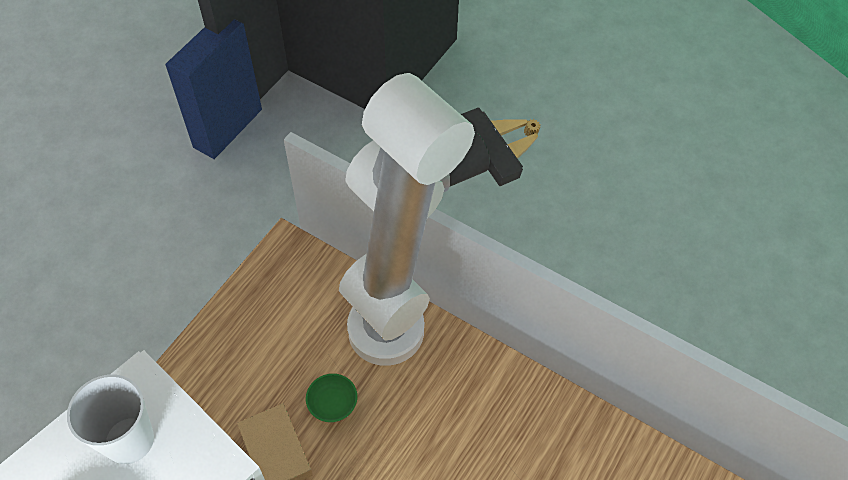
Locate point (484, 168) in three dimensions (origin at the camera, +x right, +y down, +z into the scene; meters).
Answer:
(0.088, -0.104, 1.324)

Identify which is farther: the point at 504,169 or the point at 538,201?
the point at 538,201

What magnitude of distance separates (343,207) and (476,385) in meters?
0.388

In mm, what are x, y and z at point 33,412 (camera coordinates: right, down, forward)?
(-1022, 451, 2383)

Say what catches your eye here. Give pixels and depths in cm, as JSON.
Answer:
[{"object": "box", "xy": [275, 445], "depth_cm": 138.2}]

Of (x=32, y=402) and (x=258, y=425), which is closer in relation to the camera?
(x=258, y=425)

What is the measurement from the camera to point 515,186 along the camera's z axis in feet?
9.131

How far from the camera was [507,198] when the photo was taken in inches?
108.62

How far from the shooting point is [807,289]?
2601mm

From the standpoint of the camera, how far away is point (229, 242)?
266.6 centimetres

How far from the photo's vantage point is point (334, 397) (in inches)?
57.08

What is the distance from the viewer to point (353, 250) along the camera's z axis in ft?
5.579

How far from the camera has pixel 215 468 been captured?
1037mm

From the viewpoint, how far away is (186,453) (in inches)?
41.17

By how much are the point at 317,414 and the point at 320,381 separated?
54mm

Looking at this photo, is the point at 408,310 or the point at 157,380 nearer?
the point at 157,380

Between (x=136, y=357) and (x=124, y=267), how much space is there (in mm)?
1595

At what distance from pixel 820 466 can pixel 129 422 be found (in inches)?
38.53
